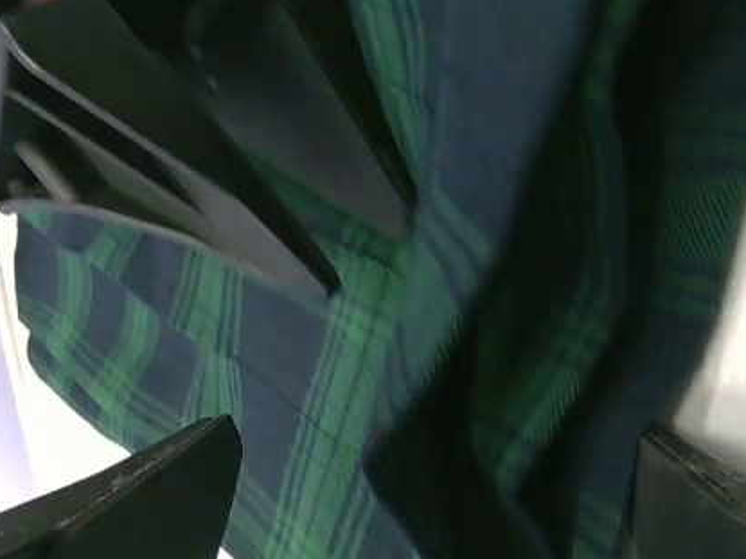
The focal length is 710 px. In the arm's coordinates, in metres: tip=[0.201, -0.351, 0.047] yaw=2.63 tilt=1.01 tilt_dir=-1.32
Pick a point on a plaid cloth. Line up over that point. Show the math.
Plaid cloth: at (443, 419)
Where the gripper would land: (429, 429)
Offset right in the picture: about -0.001 m
Offset up in the picture: about 0.002 m
Picture right, in the arm's axes = (cos(yaw), sin(yaw)) = (cos(2.63), sin(2.63)) = (-0.872, 0.490)
Picture up, in the arm's axes = (-sin(yaw), cos(yaw)) = (-0.490, -0.872)
Move = offset right * picture right + offset up * picture up = -0.001 * (-0.872, 0.490) + 0.002 * (-0.490, -0.872) = (0.000, -0.002) m
New position = tip + move = (0.201, -0.351) + (0.000, -0.002) = (0.201, -0.353) m
Length of the move = sqrt(0.000^2 + (-0.002)^2) = 0.002 m
Lined up to begin with (within 0.02 m)? 0.002 < 0.02, so yes
